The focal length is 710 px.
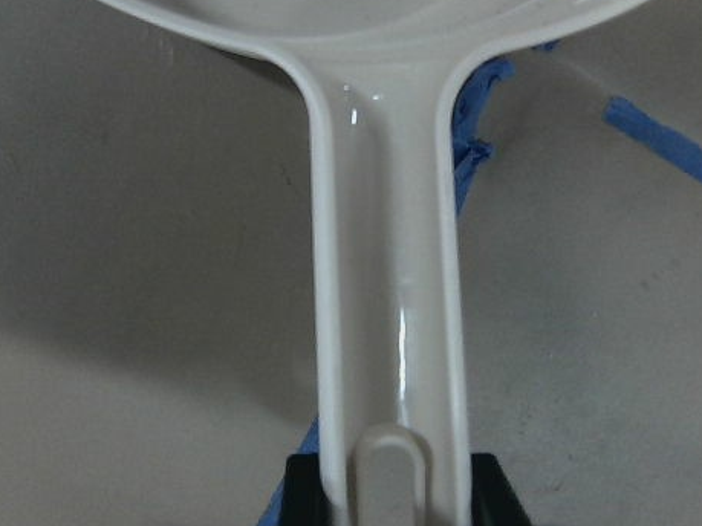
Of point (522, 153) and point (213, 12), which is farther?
point (522, 153)

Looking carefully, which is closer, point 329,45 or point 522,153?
point 329,45

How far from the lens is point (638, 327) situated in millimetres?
244

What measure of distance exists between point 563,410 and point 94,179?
0.560 ft

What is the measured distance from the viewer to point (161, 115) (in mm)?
212

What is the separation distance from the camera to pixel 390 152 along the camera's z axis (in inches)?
6.12

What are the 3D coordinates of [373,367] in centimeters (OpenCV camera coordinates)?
(0.5, 2.2, 14.8)

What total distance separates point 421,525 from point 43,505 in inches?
5.86

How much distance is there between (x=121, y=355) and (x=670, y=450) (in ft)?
0.62

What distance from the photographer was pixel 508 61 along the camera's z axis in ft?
0.73

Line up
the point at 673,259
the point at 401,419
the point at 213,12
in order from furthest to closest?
the point at 673,259 → the point at 213,12 → the point at 401,419

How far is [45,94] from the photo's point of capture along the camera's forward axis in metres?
0.21

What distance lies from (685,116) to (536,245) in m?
0.07

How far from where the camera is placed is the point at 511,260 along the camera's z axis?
0.23 meters

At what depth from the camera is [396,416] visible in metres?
0.15

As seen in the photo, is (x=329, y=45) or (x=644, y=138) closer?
(x=329, y=45)

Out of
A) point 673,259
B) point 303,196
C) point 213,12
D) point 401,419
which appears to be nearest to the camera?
point 401,419

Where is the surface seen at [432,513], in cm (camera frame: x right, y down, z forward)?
(1.5, 4.8, 13.6)

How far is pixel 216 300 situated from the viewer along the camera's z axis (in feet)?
0.73

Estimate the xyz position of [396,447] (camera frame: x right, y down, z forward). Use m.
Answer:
(0.009, 0.036, 0.141)

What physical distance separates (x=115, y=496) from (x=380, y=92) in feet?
0.51

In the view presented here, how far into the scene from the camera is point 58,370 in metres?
0.22
